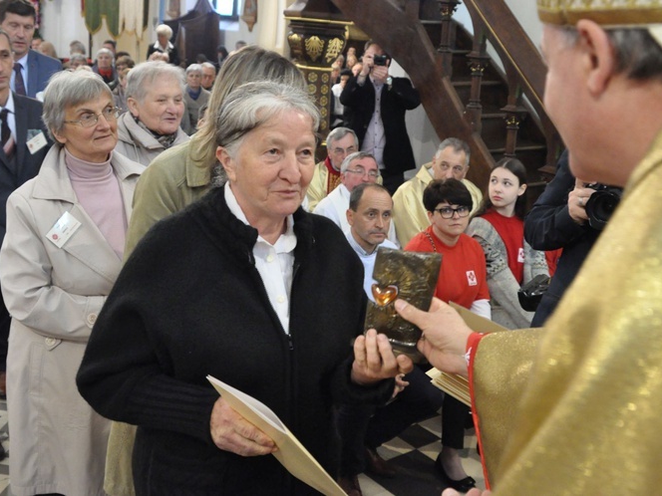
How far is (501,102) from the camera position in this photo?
7.59 meters

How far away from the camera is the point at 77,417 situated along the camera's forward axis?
3040 mm

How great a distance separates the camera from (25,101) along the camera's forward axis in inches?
160

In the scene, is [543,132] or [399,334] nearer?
[399,334]

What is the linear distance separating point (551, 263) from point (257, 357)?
119 inches

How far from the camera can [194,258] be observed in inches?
76.3

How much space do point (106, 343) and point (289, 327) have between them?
446mm

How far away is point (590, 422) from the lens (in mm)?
727

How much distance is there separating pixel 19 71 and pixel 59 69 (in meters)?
0.28

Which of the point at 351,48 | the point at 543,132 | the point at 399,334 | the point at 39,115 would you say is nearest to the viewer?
the point at 399,334

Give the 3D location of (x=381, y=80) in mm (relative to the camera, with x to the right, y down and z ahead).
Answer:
(440, -1470, 6996)

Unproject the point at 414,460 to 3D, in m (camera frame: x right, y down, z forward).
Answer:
(0.44, 1.13, 4.25)

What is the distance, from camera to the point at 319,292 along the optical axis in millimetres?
2039

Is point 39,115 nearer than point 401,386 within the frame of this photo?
No

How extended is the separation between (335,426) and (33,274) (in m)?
1.38

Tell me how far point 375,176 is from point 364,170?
4.1 inches

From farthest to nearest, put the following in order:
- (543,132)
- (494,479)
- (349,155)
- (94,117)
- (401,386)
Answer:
1. (543,132)
2. (349,155)
3. (94,117)
4. (401,386)
5. (494,479)

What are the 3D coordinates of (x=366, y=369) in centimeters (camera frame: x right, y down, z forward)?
(8, 28, 183)

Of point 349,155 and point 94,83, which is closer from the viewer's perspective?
point 94,83

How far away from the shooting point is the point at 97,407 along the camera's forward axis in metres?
1.97

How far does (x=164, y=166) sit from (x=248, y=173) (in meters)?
0.62

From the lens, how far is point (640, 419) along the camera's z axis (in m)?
0.70

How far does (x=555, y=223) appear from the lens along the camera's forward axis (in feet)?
9.53
